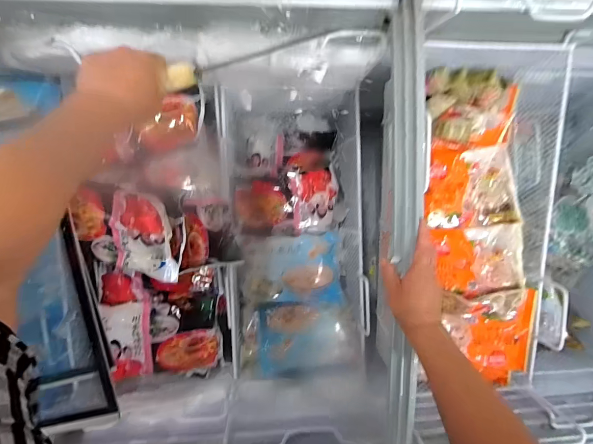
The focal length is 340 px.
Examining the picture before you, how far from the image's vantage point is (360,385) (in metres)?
0.68

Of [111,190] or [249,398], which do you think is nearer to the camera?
[111,190]

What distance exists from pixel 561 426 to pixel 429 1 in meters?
0.70

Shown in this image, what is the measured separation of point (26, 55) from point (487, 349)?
2.744ft

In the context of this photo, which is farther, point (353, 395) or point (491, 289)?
point (353, 395)

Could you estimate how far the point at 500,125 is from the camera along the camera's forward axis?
620mm

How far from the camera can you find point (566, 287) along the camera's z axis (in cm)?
69.3

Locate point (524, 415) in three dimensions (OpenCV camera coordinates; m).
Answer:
(0.406, 0.345, 0.599)

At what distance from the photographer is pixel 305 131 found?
2.581 feet

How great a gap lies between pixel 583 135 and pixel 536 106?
15.9cm

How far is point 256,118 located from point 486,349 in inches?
25.35

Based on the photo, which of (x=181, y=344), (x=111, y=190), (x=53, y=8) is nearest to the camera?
(x=53, y=8)

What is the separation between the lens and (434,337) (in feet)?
1.35

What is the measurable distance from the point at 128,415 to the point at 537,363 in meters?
0.86

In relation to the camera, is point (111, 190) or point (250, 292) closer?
point (111, 190)

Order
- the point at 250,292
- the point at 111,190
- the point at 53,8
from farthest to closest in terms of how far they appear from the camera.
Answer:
the point at 250,292 > the point at 111,190 > the point at 53,8

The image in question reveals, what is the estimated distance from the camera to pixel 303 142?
77.4 centimetres

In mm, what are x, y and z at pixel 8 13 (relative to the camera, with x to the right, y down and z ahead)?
(-362, -263, 424)

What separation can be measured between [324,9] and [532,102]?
416 millimetres

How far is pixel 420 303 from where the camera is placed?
1.446 feet

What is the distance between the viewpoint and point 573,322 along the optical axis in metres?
0.74

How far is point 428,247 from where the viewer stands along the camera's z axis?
454 millimetres

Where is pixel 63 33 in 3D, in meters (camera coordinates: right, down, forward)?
(-0.312, -0.252, 0.450)
